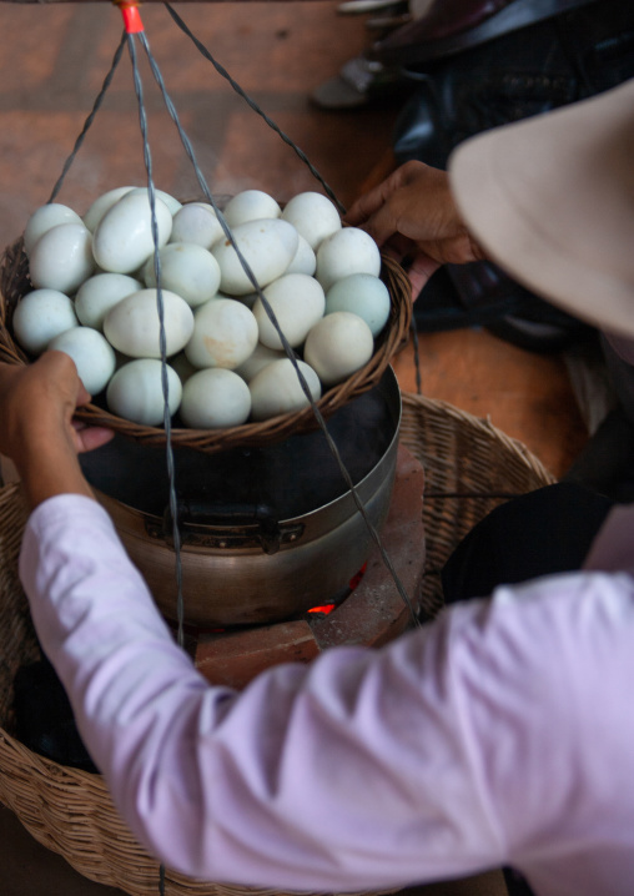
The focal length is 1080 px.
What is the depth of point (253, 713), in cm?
57.9
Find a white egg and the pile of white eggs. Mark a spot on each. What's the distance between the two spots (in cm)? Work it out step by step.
White egg: pixel (146, 326), depth ≈ 74.2 cm
Pile of white eggs: pixel (204, 303), depth ≈ 79.2 cm
Difference across the image ≈ 4.1 cm
Depth difference = 79.2 - 74.2 = 5.0 cm
Straight-line distance = √(difference across the image² + depth difference²) = √(4.1² + 5.0²) = 6.5 cm
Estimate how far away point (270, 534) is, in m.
0.766
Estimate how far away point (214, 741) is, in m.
0.569
